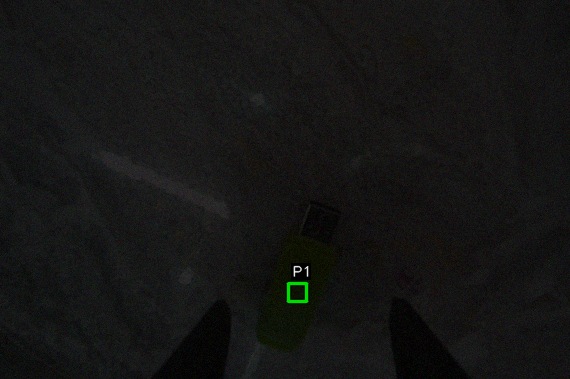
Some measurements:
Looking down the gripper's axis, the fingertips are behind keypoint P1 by 0.2in.
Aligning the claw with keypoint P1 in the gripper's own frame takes 0.2in to the left and 0.2in up.
